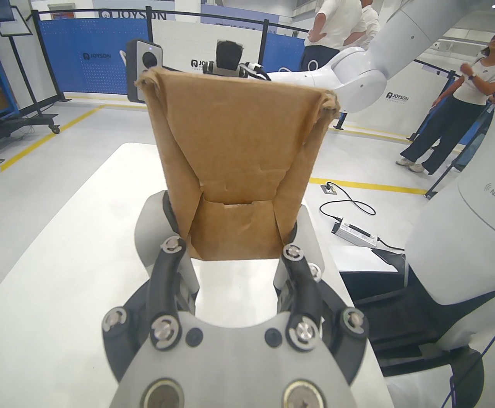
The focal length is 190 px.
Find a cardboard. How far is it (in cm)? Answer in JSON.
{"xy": [238, 145], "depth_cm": 8.1}
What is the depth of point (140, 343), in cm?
6.5
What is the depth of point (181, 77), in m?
0.066
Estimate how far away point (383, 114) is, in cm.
295.9
